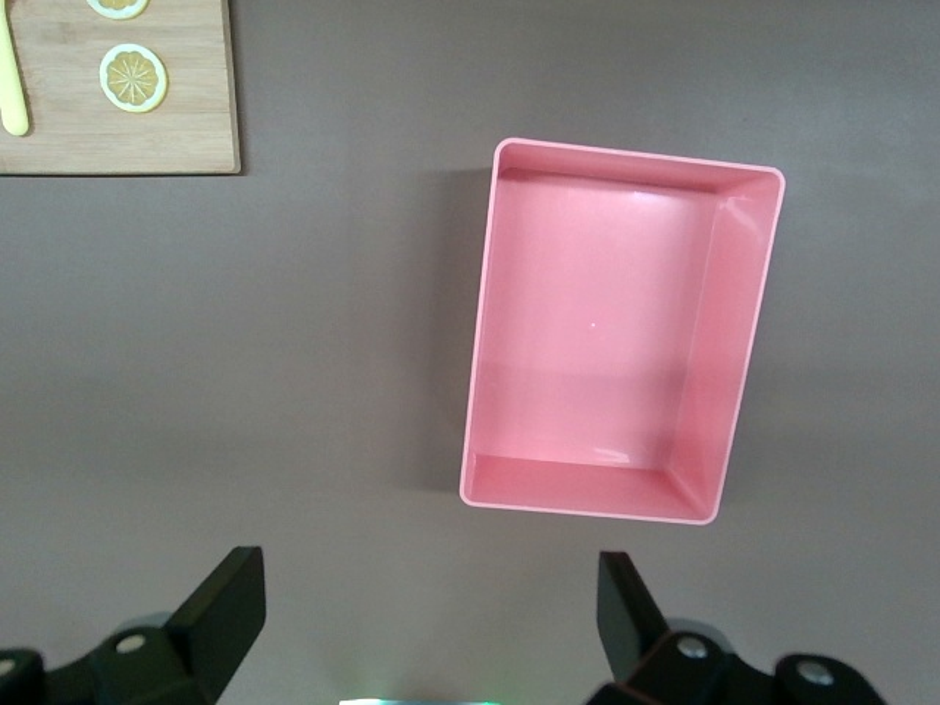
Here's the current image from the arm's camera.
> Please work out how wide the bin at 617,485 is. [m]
0.255 m.
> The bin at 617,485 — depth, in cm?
57.8 cm.
